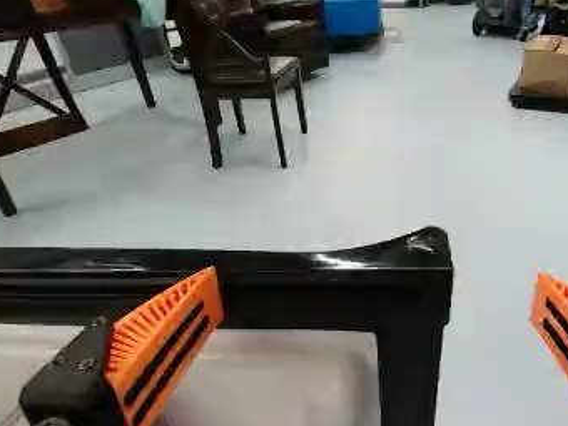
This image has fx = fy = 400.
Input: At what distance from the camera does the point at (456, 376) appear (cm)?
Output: About 95 centimetres.
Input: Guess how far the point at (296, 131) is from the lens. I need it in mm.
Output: Roughly 2436 millimetres.
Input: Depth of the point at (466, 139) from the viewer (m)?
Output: Looks like 2.04 metres.
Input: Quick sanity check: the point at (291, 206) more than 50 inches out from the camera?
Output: yep
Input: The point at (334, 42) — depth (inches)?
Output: Close to 165 inches.
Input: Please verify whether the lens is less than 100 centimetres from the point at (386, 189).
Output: nope
